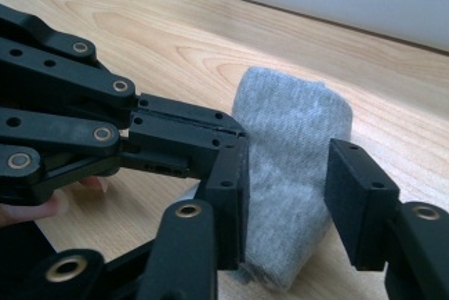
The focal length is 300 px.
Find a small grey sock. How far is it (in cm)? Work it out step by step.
Location: (290, 114)
Endpoints: (255, 279), (300, 81)
Apparent size = √((300 - 255)² + (279 - 81)²) = 203 px
Actual size ≈ 6.5 cm
Depth = focal length × actual size / apparent size = 300 × 6.5 / 203 = 9.6 cm
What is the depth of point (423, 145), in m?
0.14
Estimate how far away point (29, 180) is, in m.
0.08
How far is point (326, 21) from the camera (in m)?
0.21
